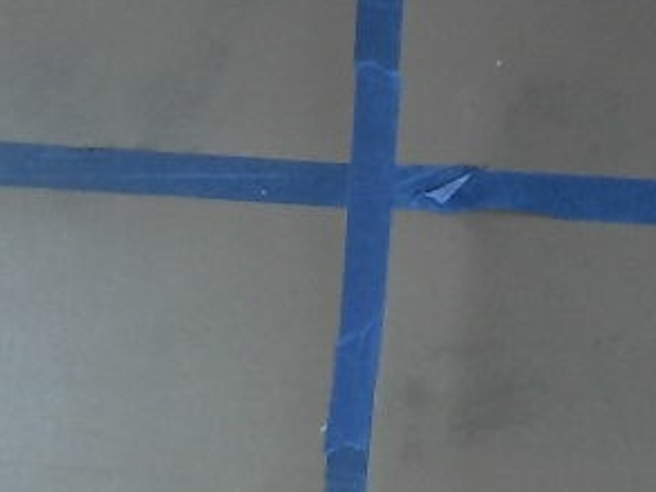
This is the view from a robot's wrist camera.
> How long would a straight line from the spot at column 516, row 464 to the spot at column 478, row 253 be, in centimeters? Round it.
about 5 cm
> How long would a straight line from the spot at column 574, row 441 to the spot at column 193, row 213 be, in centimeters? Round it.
about 10 cm
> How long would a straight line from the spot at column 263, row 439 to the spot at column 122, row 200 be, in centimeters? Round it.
about 6 cm
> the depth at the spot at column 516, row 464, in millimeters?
about 242 mm
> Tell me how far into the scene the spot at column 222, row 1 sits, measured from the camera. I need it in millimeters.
about 233 mm
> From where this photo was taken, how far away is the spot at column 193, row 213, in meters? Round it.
about 0.24 m
